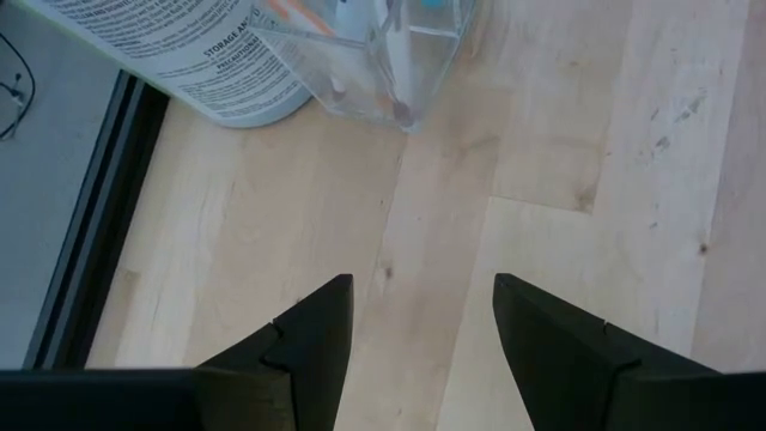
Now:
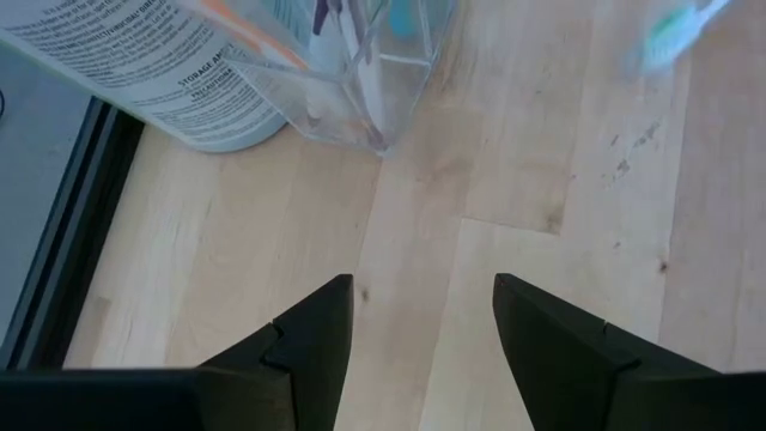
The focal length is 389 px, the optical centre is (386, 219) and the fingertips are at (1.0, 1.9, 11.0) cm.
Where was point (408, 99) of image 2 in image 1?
[436, 73]
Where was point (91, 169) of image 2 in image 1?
[117, 148]
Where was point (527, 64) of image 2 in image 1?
[562, 33]
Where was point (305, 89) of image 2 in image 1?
[331, 60]
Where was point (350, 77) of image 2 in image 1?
[377, 45]
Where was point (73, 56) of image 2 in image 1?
[100, 24]
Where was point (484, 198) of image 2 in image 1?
[512, 175]
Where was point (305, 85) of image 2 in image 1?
[331, 56]
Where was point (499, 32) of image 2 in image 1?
[533, 1]
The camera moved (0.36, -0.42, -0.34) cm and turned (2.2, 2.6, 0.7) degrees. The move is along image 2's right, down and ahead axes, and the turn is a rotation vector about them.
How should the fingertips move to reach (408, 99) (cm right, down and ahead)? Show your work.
Match in image 1: (436, 73)
Lens distortion: small
Corrected for the turn = (436, 73) rotated by (-2.2, -2.6, -0.7) degrees = (416, 90)
Parallax in y = 90 - 99 = -9 px, too small to triangulate
Depth by eye ~ 21.2 cm
Right of the camera = (x - centre x) * depth / focal length = (408 - 386) * 21.2 / 389 = 1.2 cm
Down from the camera = (y - centre y) * depth / focal length = (99 - 219) * 21.2 / 389 = -6.5 cm
Offset = (right, down, depth) - fingertips = (1.2, -6.5, 21.2) - (1.0, 1.9, 11.0) = (0.2, -8.4, 10.2) cm
Between the fingers? no
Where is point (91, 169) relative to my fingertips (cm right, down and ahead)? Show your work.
Match in image 1: (117, 148)
Lens distortion: small
Corrected for the turn = (117, 148) rotated by (-2.2, -2.6, -0.7) degrees = (91, 165)
Parallax in y = 165 - 169 = -4 px, too small to triangulate
Depth by eye ~ 22.6 cm
Right of the camera ~ -17.4 cm
Down from the camera ~ -2.9 cm
Offset = (right, down, depth) - fingertips = (-17.4, -2.9, 22.6) - (1.0, 1.9, 11.0) = (-18.4, -4.8, 11.6) cm
Between the fingers? no
